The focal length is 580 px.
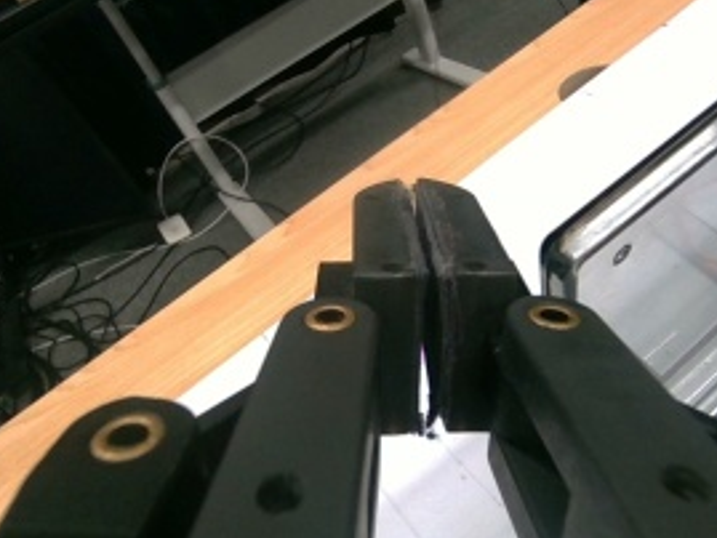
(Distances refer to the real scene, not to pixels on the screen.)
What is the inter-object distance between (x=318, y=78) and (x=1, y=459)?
185.6cm

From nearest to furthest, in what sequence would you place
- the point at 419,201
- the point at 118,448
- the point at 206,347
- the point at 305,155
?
the point at 118,448
the point at 419,201
the point at 206,347
the point at 305,155

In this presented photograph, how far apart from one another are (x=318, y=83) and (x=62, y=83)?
88.3 centimetres

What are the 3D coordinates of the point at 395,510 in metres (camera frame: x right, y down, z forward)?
(0.015, 0.093, 0.222)

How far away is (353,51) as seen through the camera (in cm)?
206.1

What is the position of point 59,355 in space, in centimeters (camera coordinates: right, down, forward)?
(-75.1, 21.8, 147.9)

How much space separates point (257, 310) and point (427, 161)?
0.150 metres

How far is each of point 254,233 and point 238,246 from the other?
57mm

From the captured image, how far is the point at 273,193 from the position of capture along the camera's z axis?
1.657 m

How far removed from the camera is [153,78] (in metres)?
1.410

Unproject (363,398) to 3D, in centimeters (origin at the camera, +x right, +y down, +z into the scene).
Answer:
(0.1, 1.5, 6.5)

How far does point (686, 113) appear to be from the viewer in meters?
0.309

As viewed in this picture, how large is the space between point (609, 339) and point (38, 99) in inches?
59.83

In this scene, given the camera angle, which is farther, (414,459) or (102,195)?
(102,195)

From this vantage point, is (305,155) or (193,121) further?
(305,155)

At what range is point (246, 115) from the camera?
6.627 ft

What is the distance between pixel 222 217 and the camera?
64.71 inches

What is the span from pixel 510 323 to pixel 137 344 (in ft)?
1.108

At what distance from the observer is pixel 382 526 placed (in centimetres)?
22.0

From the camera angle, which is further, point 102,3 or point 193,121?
point 193,121

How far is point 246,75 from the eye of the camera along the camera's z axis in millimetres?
1568

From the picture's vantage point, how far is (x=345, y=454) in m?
0.057

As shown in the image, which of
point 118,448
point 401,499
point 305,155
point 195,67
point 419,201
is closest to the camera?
point 118,448
